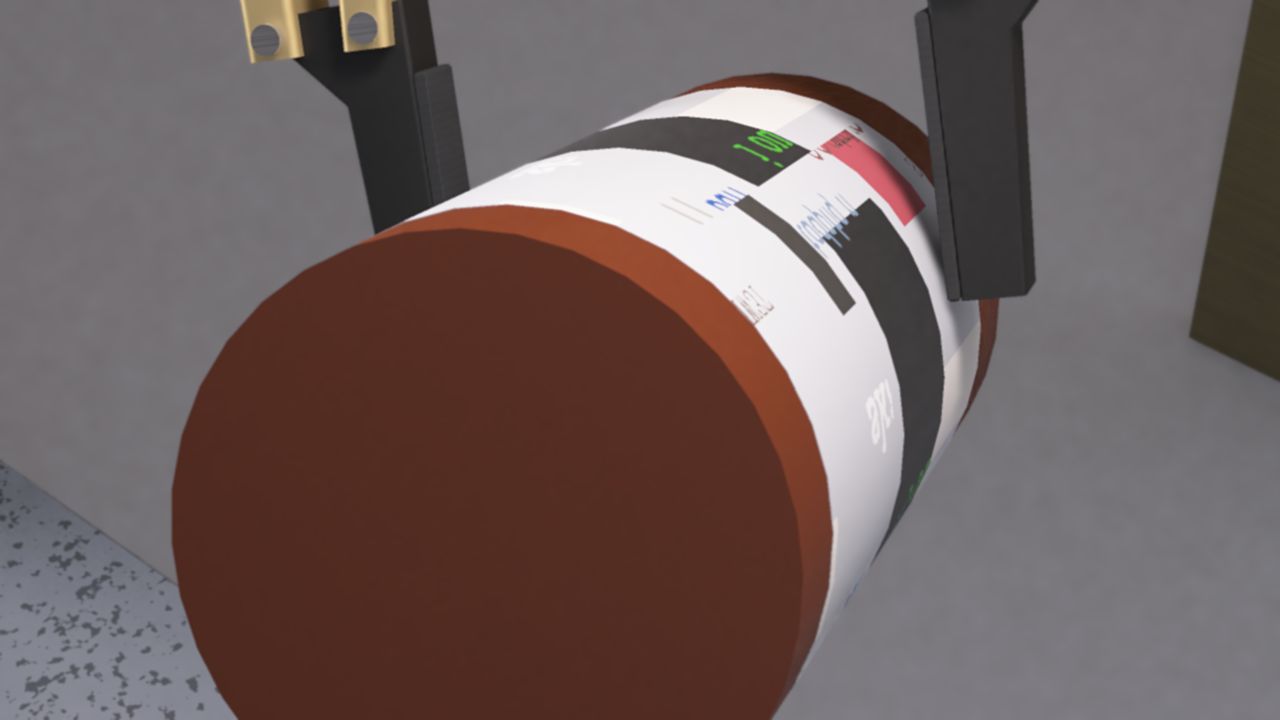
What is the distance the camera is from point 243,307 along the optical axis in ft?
7.082

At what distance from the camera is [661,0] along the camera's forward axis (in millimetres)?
2527

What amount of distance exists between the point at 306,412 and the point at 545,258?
3.2 cm

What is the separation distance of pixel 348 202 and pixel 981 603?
0.711 meters

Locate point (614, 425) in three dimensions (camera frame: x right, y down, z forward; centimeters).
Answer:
(-0.3, 0.7, 25.9)

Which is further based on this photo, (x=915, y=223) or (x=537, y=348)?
(x=915, y=223)

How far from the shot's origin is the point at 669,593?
262 mm

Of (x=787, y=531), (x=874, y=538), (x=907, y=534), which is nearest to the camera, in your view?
(x=787, y=531)

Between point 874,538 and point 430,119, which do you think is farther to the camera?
point 430,119

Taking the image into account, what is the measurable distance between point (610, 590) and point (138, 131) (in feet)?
7.060

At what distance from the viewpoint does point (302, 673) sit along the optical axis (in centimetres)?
27.5

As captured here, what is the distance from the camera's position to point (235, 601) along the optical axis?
10.85 inches

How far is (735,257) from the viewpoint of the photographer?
28.1 cm

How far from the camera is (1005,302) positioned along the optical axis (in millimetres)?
2170

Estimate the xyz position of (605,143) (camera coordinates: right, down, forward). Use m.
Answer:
(-0.004, -0.027, 0.320)

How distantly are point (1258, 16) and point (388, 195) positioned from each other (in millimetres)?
1650

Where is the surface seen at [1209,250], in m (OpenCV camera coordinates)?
(0.461, -0.089, 2.067)

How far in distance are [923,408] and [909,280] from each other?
0.058 feet

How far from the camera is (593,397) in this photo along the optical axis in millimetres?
259

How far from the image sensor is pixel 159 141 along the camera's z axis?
234.1 cm

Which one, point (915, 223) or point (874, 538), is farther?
point (915, 223)

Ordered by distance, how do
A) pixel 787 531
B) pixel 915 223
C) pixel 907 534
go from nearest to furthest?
pixel 787 531 → pixel 915 223 → pixel 907 534
